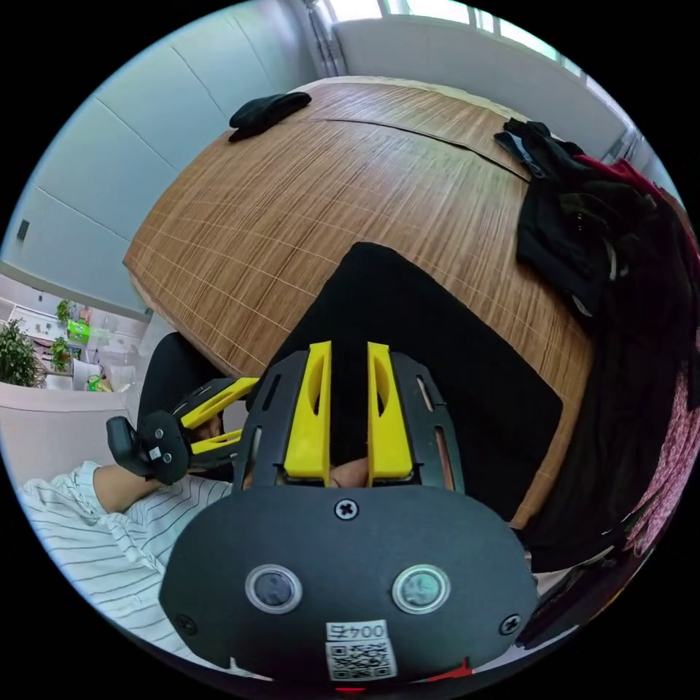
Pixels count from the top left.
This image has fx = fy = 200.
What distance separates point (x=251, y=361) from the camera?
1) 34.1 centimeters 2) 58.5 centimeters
1
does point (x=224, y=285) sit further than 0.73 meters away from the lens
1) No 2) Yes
1
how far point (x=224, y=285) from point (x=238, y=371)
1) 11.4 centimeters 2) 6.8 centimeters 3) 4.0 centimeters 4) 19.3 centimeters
4
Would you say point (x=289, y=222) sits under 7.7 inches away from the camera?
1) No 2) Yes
1
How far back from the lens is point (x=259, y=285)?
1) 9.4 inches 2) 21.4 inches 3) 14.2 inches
3
